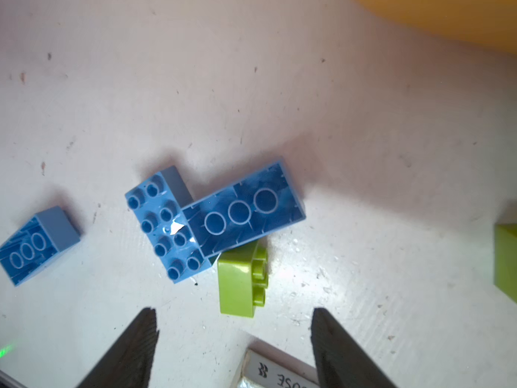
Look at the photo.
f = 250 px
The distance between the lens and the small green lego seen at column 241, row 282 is 136 millimetres.
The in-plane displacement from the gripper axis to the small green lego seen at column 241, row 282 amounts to 7 millimetres to the right and 21 millimetres down.
